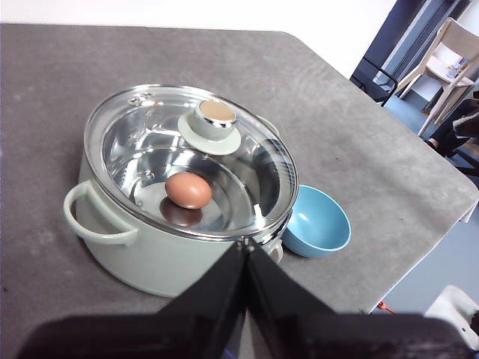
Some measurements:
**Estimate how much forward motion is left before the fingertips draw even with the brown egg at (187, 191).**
Approximately 25.8 cm.

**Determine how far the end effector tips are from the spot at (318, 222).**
Approximately 42.5 cm.

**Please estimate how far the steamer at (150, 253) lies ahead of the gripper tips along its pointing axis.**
Approximately 15.8 cm.

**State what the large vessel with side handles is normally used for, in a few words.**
Cooking food

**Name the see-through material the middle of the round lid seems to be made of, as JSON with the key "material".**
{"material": "glass"}

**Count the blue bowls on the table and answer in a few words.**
One blue bowl

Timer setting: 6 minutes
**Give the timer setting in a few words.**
6 minutes

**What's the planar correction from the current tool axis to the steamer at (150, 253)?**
8.8 cm to the left, then 10.4 cm down.

